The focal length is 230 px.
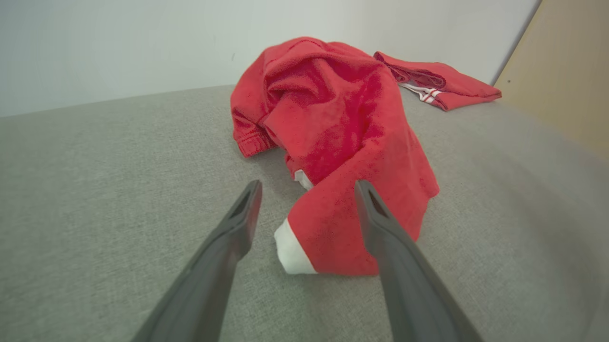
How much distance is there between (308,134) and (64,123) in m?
0.276

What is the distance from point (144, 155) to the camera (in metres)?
0.204

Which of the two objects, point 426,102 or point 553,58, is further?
point 553,58

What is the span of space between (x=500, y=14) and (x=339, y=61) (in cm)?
115.8

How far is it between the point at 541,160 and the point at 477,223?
0.648ft

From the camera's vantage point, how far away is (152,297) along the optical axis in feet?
0.416

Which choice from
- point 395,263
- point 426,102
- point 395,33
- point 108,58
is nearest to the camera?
point 395,263

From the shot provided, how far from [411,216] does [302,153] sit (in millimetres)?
89

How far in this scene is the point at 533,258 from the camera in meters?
0.189

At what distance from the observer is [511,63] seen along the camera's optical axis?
1016 mm

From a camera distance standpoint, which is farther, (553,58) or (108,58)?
(553,58)

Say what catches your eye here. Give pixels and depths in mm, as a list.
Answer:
- cuff [289, 246]: 128 mm

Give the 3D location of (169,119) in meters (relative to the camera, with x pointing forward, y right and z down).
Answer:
(0.255, -0.151, -0.069)

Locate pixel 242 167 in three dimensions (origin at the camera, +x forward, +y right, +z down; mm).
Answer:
(205, -55, -12)

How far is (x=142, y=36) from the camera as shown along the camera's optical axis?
405 mm

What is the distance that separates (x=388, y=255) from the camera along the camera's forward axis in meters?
0.076

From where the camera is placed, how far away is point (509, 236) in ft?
0.654

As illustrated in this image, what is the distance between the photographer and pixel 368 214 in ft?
0.293
